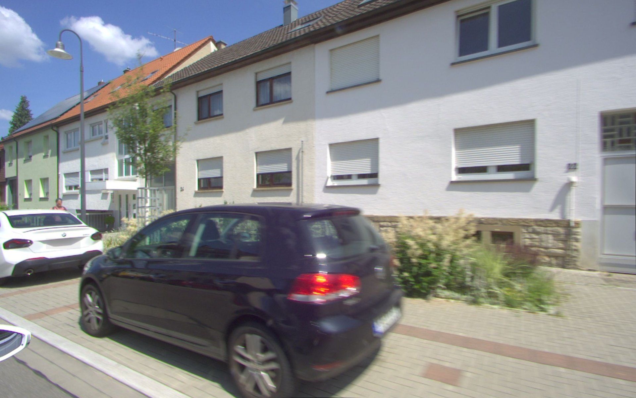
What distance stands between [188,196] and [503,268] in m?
13.0

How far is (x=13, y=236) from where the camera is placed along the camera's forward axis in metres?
5.99

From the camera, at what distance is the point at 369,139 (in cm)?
978

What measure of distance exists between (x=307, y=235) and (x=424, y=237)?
3030 mm

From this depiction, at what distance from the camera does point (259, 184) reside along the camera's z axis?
12442mm

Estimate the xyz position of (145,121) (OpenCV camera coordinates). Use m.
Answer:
(-3.51, -1.62, 6.60)

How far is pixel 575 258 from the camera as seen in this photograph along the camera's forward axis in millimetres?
6983

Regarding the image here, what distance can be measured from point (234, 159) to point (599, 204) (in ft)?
36.9

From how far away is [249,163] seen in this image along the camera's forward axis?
12.5 meters

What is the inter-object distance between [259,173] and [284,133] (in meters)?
1.82

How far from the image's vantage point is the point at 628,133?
6.75 m

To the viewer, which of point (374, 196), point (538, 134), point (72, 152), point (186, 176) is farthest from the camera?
point (72, 152)

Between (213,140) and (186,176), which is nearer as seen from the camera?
(213,140)

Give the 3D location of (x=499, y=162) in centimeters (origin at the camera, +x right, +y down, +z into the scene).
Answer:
(442, -100, 794)

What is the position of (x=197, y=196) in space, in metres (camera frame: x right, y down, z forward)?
(-5.29, -0.36, 14.27)

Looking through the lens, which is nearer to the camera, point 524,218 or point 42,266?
point 42,266

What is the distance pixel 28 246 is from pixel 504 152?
10230mm

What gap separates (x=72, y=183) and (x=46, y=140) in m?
5.33

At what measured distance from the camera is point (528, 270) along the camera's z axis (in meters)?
5.25

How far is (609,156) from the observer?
6876mm

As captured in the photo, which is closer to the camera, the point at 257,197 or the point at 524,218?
the point at 524,218

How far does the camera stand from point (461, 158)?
8.42 m

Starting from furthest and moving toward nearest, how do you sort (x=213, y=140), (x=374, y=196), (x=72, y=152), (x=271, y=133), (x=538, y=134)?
1. (x=72, y=152)
2. (x=213, y=140)
3. (x=271, y=133)
4. (x=374, y=196)
5. (x=538, y=134)
